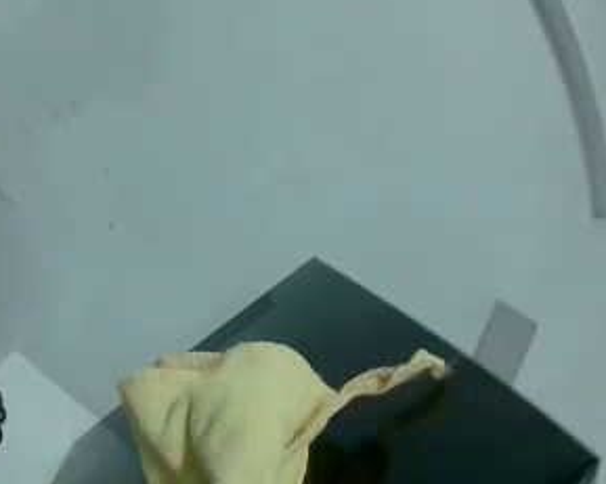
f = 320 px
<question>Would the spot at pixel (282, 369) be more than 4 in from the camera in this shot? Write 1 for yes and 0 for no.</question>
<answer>1</answer>
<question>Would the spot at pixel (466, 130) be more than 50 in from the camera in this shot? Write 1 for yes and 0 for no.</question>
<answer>0</answer>
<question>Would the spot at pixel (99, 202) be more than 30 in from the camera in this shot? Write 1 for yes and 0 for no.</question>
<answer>0</answer>
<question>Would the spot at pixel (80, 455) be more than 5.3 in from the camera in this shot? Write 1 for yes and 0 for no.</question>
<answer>1</answer>
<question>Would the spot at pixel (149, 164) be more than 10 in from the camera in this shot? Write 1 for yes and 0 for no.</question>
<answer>1</answer>
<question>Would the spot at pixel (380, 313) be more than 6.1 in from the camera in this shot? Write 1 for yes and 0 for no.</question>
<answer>1</answer>
